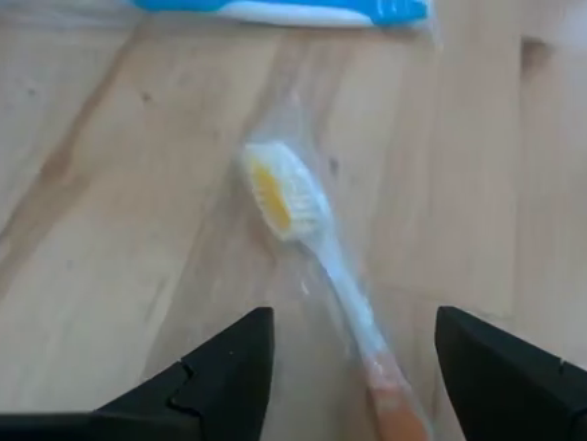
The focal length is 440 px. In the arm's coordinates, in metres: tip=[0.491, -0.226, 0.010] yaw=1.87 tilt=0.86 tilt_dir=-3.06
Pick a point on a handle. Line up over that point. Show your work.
Handle: at (387, 401)
Going straight down, the gripper lands at: (341, 332)
Gap right in the picture ~ 0.011 m
Gap up in the picture ~ -0.017 m
Picture right, in the arm's axes = (cos(yaw), sin(yaw)) = (cos(1.87), sin(1.87)) = (-0.295, 0.956)
Picture up, in the arm's axes = (-sin(yaw), cos(yaw)) = (-0.956, -0.295)
Move = gap right * picture right + gap up * picture up = 0.011 * (-0.295, 0.956) + (-0.017) * (-0.956, -0.295) = (0.013, 0.016) m
Target = tip + move = (0.491, -0.226) + (0.013, 0.016) = (0.504, -0.210) m
Distance to move = sqrt(0.013**2 + 0.016**2) = 0.021 m
Already lined up (within 0.02 m)? 0.021 >= 0.02, so no
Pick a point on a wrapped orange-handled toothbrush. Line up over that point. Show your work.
Wrapped orange-handled toothbrush: at (330, 274)
Going straight down, the gripper lands at: (341, 332)
Gap right in the picture ~ -0.003 m
Gap up in the picture ~ 0.018 m
Picture right, in the arm's axes = (cos(yaw), sin(yaw)) = (cos(1.87), sin(1.87)) = (-0.295, 0.956)
Picture up, in the arm's axes = (-sin(yaw), cos(yaw)) = (-0.956, -0.295)
Move = gap right * picture right + gap up * picture up = -0.003 * (-0.295, 0.956) + 0.018 * (-0.956, -0.295) = (-0.016, -0.008) m
Target = tip + move = (0.491, -0.226) + (-0.016, -0.008) = (0.475, -0.234) m
Distance to move = sqrt((-0.016)**2 + (-0.008)**2) = 0.018 m
Already lined up (within 0.02 m)? 0.018 < 0.02, so yes
